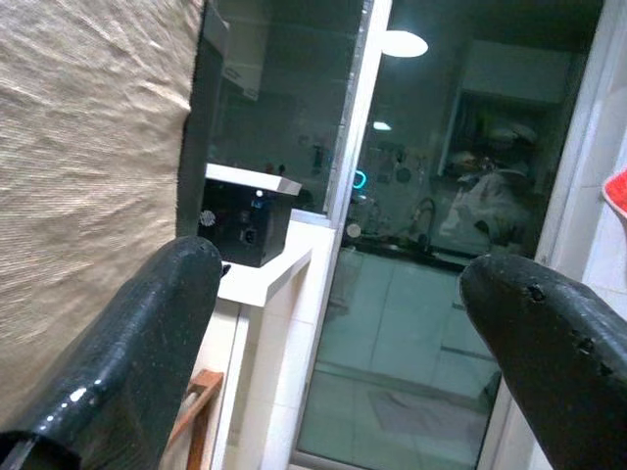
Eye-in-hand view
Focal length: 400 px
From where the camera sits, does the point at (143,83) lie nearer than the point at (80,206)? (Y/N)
N

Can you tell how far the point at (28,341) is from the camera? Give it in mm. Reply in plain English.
It's 248 mm away.

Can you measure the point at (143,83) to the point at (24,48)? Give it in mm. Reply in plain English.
About 111 mm apart.

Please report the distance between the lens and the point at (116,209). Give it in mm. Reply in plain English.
Around 310 mm.

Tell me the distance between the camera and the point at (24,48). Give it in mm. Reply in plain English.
I'd estimate 211 mm.

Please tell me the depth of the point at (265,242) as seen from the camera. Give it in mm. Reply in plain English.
The point at (265,242) sits about 744 mm away.

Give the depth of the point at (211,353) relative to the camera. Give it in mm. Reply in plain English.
The point at (211,353) sits about 654 mm away.

